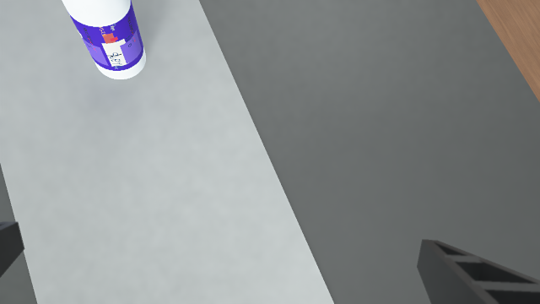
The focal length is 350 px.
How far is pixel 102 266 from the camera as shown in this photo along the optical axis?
27.6 centimetres

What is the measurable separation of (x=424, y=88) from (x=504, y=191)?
0.133 metres

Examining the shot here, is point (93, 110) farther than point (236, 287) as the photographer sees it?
Yes

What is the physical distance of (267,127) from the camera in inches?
13.31

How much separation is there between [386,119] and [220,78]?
17.2 cm

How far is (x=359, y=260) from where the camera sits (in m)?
0.315

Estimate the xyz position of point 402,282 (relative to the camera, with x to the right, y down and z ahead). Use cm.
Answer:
(11.8, 11.6, 31.6)

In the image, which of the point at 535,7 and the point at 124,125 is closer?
the point at 124,125

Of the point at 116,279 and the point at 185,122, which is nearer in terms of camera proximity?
the point at 116,279

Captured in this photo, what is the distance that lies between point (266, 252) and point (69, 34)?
268 millimetres

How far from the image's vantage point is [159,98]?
0.326 m

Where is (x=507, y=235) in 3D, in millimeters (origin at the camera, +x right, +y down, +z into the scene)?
(234, 82, 349)

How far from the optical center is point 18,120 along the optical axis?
29.8 cm

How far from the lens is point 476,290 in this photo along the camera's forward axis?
0.203 feet

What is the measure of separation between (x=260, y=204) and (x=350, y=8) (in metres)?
0.248

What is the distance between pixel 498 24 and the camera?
147.4cm

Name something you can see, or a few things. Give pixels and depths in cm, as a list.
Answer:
- bottle (110, 35): 26.5 cm

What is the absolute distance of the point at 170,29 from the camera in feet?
1.147
